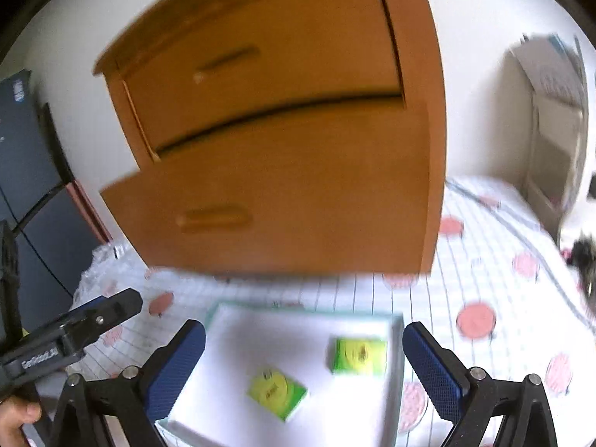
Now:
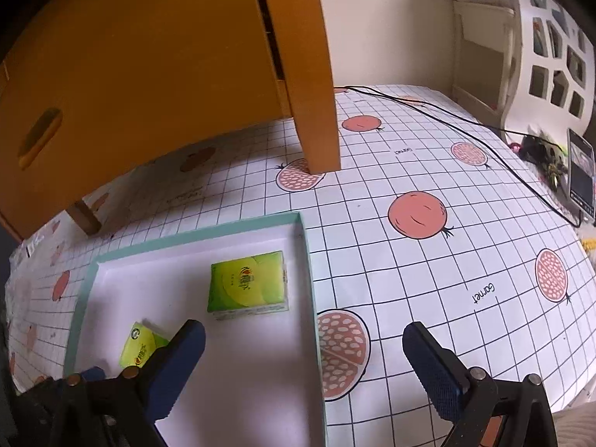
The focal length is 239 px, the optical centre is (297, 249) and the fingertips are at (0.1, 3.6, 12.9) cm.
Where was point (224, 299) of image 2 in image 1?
[345, 366]
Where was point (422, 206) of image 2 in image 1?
[480, 312]
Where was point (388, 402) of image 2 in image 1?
[429, 440]
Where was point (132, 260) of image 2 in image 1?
[255, 311]
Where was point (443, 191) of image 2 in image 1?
[498, 300]
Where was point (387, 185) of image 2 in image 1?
[460, 290]
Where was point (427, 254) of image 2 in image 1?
[475, 350]
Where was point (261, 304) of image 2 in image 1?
[369, 375]
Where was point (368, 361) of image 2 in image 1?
[424, 415]
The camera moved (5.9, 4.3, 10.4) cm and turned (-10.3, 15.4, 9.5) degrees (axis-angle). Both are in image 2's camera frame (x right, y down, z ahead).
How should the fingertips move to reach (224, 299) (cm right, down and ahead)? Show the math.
Same point in image 1: (345, 366)
Lens distortion: too large to triangulate
Estimated depth ~ 18.8 cm
Right of the camera ~ -6.1 cm
Down from the camera ~ 4.1 cm
From the fingertips = (right, down, depth) - fingertips = (-6.1, 4.1, 18.8) - (0.1, 3.6, 12.9) = (-6.2, 0.5, 5.9) cm
Between the fingers? no
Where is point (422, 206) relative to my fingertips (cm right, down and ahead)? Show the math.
Same point in image 1: (480, 312)
Lens distortion: too large to triangulate
Estimated depth ~ 21.7 cm
Right of the camera ~ 12.7 cm
Down from the camera ~ -4.4 cm
From the fingertips = (right, down, depth) - fingertips = (12.7, -4.4, 21.7) - (0.1, 3.6, 12.9) = (12.6, -8.0, 8.8) cm
Between the fingers? no
